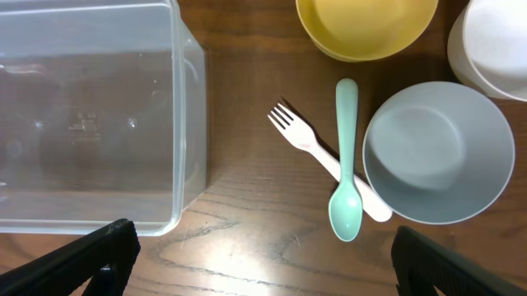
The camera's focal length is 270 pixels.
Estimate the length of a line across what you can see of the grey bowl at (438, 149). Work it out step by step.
Physical size: about 11.9 cm
Edges: (387, 204), (490, 101)
Size in pixels = sqrt((490 - 387)^2 + (204 - 101)^2) = 146 px
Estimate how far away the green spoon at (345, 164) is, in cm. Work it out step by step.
Physical size: about 16.3 cm
Edges: (345, 79), (345, 241)
Size in pixels = 241 - 79 = 162 px
Distance = focal length * physical size / size in pixels = 270 * 16.3 / 162 = 27.2 cm
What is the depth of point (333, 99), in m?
0.277
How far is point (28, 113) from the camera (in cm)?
31.6
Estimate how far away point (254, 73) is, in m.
0.286
